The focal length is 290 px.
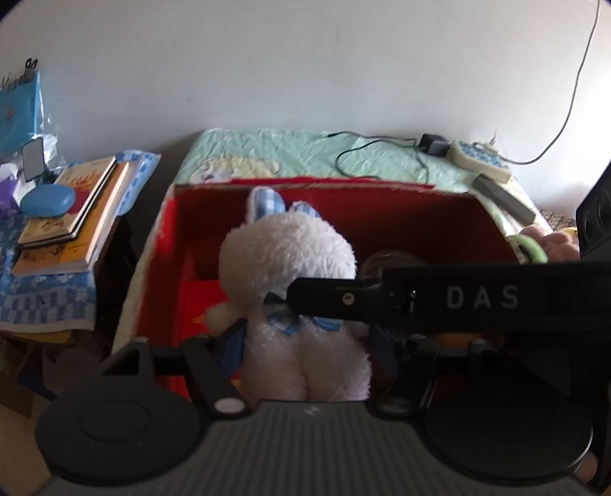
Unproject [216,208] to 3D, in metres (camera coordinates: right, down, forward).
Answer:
(-0.082, -0.038, 0.224)

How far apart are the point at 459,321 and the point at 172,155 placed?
0.666m

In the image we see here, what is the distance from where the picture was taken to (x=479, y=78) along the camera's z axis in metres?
0.487

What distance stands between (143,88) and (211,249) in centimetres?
46.2

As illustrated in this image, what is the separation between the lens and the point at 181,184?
8.02 inches

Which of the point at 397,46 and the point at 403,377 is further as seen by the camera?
the point at 397,46

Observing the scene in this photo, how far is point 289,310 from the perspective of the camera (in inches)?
4.97

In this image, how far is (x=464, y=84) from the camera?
504 mm

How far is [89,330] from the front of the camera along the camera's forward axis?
0.830 feet

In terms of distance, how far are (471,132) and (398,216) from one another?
53.9 cm

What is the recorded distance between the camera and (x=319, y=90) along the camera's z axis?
20.09 inches

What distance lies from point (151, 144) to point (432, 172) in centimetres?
61.2

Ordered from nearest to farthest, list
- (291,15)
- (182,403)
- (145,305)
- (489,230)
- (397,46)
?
(182,403)
(145,305)
(489,230)
(291,15)
(397,46)

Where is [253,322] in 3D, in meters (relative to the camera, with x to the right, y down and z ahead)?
(-0.028, 0.032, 0.126)

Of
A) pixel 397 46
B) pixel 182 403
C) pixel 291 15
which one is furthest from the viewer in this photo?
pixel 397 46

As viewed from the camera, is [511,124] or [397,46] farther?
[511,124]

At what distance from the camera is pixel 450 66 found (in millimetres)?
472

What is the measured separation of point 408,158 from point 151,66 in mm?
568

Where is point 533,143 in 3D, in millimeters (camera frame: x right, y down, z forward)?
(656, -332, 619)

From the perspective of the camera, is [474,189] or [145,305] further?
[474,189]

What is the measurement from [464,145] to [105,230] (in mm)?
737

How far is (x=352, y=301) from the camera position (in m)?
0.107

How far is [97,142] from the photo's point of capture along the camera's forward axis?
1.604 feet
